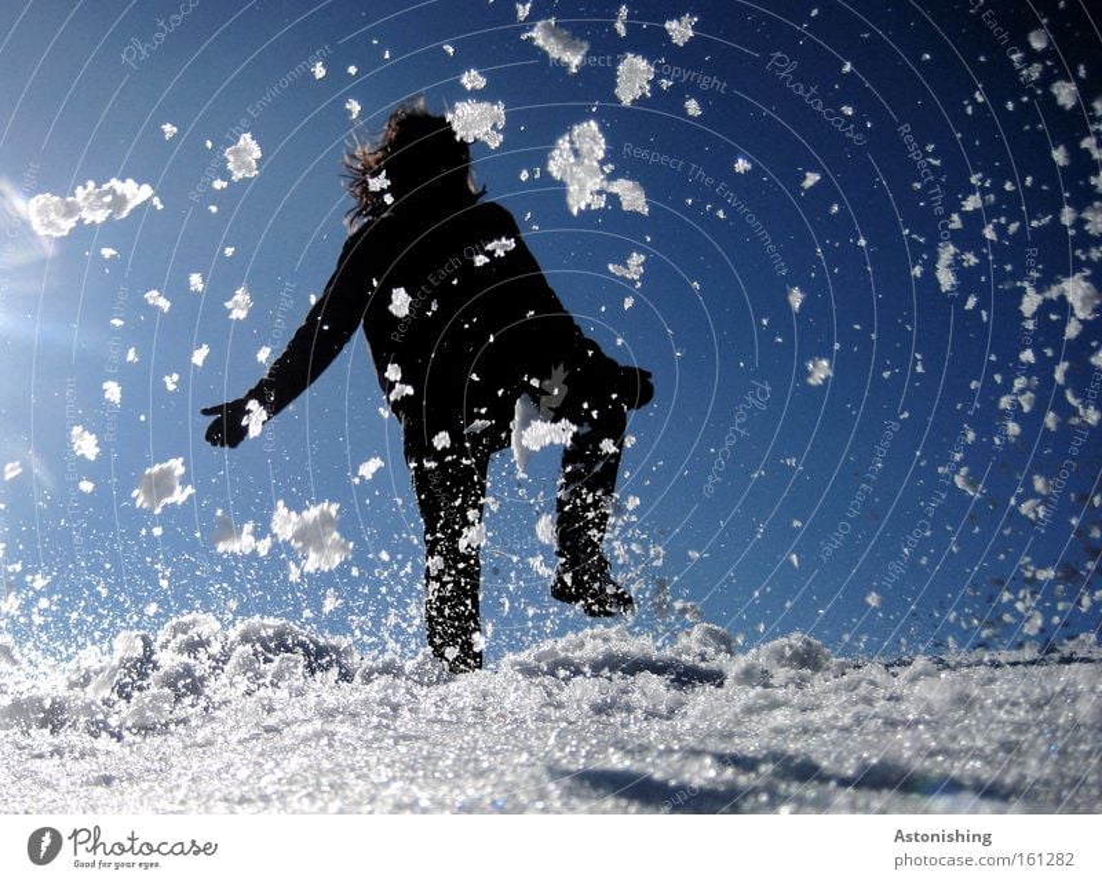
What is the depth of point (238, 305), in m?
4.422
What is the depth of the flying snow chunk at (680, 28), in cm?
415.6
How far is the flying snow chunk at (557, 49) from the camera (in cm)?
429.7
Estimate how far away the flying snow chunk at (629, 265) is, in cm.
507.8
